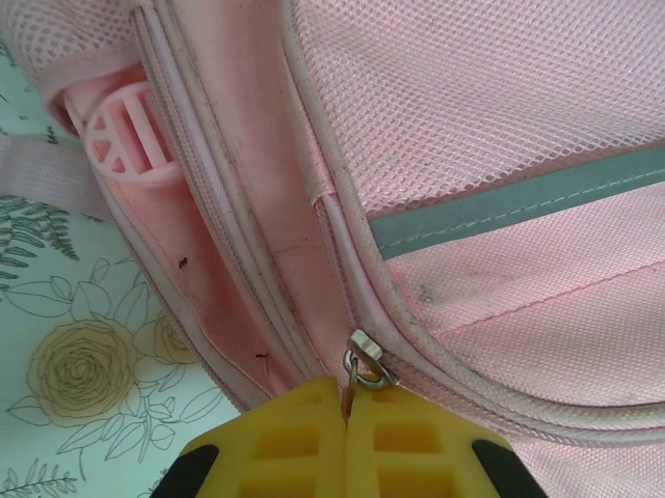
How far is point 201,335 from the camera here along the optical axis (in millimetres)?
122

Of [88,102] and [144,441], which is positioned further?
[144,441]

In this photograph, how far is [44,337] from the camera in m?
0.161

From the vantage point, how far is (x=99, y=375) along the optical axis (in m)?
0.161

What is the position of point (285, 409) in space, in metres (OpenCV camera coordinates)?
(-0.009, 0.030, 0.075)

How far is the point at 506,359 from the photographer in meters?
0.097

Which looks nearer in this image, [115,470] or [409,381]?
[409,381]

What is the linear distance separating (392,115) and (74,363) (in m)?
0.155

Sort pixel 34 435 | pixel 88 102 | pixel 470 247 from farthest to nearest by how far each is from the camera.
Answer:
pixel 34 435
pixel 88 102
pixel 470 247

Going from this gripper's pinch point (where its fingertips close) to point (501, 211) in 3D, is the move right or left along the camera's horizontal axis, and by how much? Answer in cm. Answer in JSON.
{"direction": "right", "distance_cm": 4.0}

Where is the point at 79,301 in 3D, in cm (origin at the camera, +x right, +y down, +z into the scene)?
(-10.6, 2.1, 16.6)

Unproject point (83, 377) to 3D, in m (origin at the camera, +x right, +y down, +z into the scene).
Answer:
(-0.101, 0.051, 0.160)

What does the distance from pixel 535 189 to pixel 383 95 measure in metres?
0.047

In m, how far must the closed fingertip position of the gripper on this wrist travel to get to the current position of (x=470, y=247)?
0.047

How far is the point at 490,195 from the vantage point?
0.103 m

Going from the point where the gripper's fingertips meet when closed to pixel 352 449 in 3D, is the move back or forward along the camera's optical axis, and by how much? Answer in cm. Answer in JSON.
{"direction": "back", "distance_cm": 3.2}

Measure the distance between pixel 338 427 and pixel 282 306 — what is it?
40 mm

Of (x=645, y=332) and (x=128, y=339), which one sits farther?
(x=128, y=339)

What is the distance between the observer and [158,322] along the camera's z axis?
0.170m

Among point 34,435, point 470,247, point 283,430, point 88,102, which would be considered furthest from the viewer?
point 34,435

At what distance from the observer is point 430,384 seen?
0.087 m

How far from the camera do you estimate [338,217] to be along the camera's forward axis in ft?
0.296

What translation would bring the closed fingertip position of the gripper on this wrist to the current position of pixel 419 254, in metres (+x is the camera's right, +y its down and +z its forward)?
(0.018, -0.033, 0.004)

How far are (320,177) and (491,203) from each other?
4.4cm

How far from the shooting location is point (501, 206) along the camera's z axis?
0.103 meters

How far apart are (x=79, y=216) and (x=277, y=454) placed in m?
0.151

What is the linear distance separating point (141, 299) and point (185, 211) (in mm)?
68
